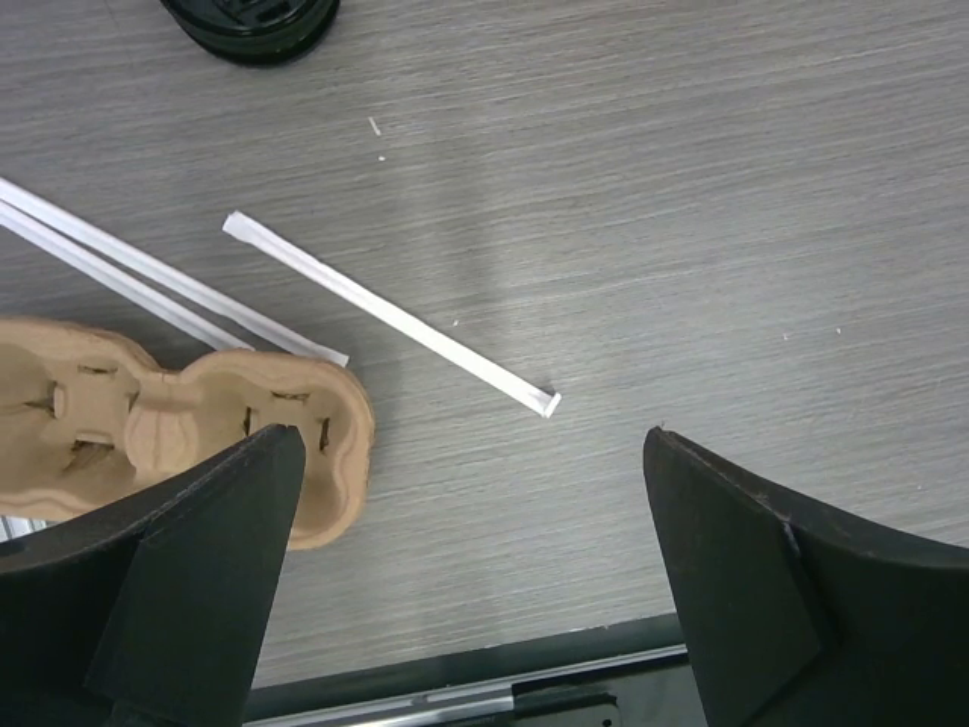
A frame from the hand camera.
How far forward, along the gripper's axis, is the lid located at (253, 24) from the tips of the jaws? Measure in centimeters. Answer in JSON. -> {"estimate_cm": 23}
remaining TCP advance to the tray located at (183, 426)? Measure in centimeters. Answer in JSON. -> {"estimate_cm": 9}
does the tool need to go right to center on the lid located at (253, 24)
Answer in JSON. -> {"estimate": false}
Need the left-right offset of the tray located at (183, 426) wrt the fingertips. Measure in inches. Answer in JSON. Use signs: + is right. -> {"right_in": -6}
